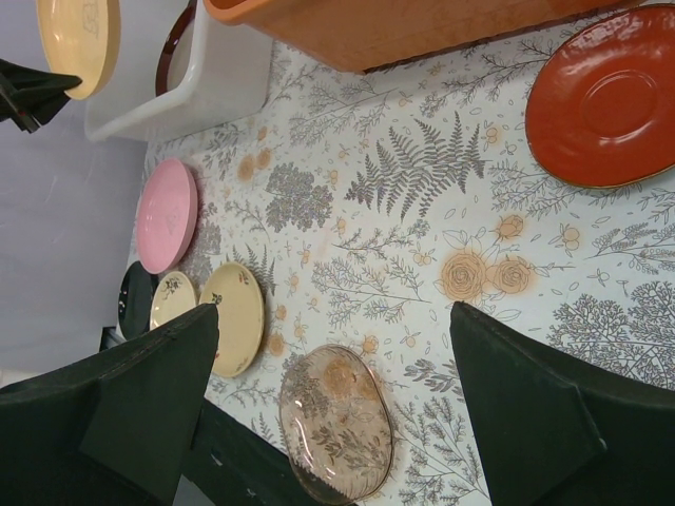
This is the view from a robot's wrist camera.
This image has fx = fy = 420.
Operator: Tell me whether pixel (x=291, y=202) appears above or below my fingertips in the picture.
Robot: Above.
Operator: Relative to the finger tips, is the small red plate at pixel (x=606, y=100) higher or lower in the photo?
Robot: Higher.
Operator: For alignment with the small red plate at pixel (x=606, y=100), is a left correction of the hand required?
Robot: No.
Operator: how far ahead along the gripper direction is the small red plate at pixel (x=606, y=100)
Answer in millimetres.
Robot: Approx. 184 millimetres.
